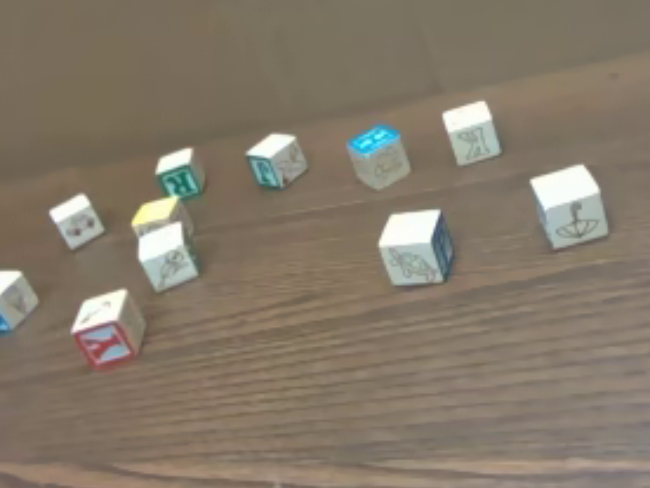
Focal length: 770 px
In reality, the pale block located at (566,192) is 3.2 cm wide.
